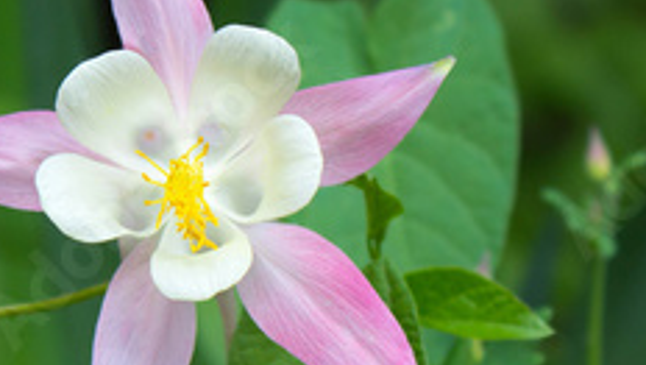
Depth estimate for the green stem at pixel x=594, y=363, please. Give it in cm. Digits only. 26.1
